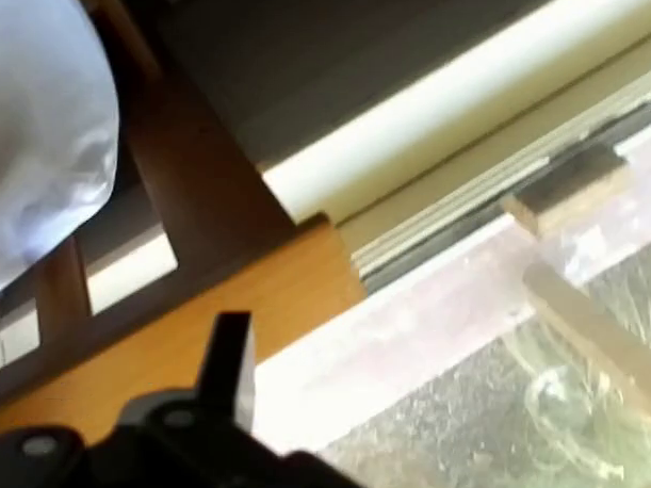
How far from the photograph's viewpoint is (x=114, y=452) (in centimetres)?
11.5

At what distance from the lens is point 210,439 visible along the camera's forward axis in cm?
11.1

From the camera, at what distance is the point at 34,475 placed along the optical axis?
0.10 metres

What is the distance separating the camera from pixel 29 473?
102 millimetres

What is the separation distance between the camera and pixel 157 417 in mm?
115

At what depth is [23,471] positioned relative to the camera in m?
0.10

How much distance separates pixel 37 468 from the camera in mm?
103
